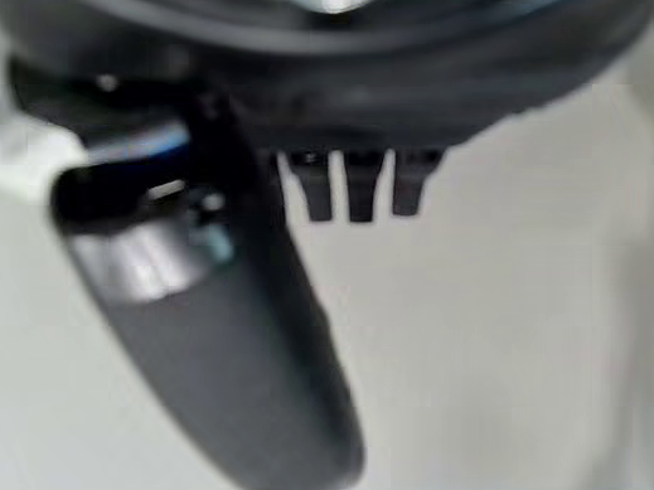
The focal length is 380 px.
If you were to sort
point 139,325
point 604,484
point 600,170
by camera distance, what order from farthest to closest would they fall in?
point 600,170, point 604,484, point 139,325

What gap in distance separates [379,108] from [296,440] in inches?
2.34

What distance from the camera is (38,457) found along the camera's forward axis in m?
0.44

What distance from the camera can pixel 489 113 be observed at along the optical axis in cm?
6.3

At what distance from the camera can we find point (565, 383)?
36.9 centimetres

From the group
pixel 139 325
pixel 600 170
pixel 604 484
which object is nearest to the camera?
pixel 139 325

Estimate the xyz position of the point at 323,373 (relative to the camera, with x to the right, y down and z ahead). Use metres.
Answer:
(-0.001, 0.023, 0.068)

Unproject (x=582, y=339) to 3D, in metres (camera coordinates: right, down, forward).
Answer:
(0.262, 0.097, 0.377)

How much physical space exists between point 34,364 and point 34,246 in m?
0.15

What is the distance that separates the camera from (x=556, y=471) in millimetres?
352

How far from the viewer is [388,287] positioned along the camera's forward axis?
0.42 m

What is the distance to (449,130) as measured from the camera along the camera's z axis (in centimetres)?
6.9

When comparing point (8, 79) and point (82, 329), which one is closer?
point (8, 79)

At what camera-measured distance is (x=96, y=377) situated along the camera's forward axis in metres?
0.45

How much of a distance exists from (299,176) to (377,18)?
0.09 m

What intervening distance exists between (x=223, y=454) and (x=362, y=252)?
1.236ft

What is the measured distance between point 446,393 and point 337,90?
1.276 feet

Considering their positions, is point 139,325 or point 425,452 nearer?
point 139,325

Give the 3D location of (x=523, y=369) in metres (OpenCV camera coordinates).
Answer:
(0.201, 0.127, 0.379)

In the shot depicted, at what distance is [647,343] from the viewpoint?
36.6 centimetres

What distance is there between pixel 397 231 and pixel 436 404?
189mm

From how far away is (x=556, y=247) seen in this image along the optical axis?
0.41 metres

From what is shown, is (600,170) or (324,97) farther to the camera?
(600,170)
